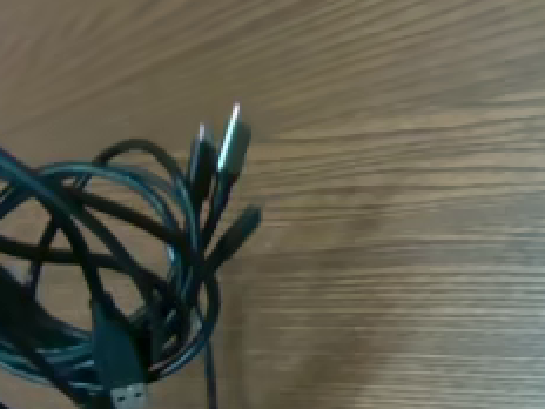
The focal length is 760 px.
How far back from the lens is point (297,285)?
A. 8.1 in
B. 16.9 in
B
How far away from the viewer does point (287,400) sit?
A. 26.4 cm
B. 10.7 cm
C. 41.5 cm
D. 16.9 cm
C
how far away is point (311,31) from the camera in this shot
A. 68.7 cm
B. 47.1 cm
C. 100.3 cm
B
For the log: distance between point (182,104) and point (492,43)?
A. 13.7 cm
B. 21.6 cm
B
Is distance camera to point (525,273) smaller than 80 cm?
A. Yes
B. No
A
